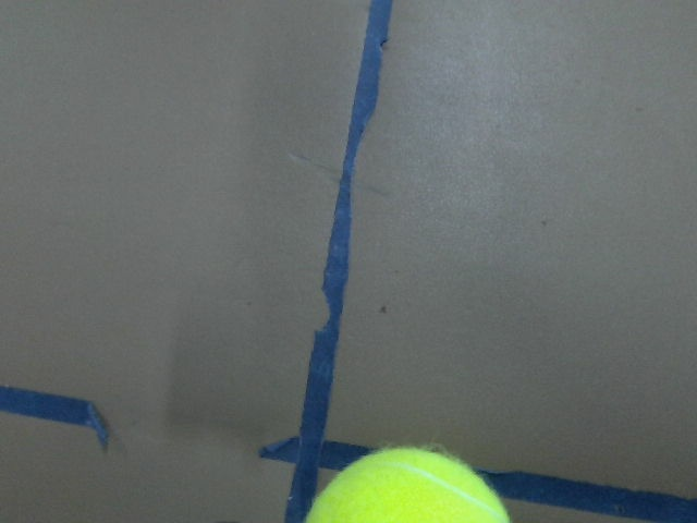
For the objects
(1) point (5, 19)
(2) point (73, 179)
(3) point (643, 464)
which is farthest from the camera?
(1) point (5, 19)

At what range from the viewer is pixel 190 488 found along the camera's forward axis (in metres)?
0.195

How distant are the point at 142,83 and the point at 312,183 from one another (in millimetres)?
97

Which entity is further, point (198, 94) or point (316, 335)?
point (198, 94)

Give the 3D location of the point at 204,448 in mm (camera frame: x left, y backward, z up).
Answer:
(57, -198, -74)

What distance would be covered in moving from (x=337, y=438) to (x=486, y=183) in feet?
0.395

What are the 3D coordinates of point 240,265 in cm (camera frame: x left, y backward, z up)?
(4.7, -21.3, -0.2)

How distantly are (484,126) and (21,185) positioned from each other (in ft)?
0.691

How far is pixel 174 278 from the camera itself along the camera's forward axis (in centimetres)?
21.5

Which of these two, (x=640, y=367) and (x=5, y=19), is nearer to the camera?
(x=640, y=367)

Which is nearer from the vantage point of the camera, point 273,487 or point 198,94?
point 273,487

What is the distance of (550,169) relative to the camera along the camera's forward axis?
21.2cm

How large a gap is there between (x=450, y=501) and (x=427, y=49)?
186mm

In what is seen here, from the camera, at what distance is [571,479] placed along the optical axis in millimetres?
185

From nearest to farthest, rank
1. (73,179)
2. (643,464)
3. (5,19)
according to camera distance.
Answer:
(643,464), (73,179), (5,19)

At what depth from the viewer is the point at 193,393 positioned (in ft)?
0.667

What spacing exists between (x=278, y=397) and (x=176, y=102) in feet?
0.463

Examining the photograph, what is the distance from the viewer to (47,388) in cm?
20.9

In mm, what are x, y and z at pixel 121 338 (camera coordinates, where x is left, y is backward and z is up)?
(96, -211, -33)

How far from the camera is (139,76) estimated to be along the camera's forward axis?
0.238 metres

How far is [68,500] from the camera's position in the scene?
0.650 feet

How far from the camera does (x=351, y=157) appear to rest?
0.220 metres
